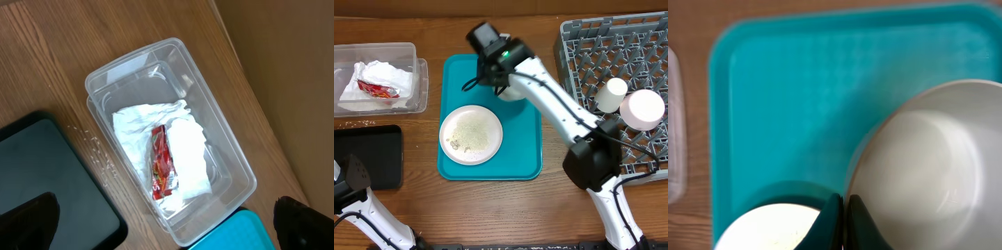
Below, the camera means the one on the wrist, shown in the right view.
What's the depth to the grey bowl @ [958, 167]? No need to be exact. 13 centimetres
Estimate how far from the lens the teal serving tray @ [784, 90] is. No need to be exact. 25 centimetres
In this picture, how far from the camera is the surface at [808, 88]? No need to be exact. 24 centimetres
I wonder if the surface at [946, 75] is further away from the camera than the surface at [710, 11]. no
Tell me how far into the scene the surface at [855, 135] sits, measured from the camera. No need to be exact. 23 centimetres
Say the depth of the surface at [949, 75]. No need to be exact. 21 centimetres
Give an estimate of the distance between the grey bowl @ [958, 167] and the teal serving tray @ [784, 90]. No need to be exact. 18 centimetres
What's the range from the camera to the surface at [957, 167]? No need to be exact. 13 centimetres
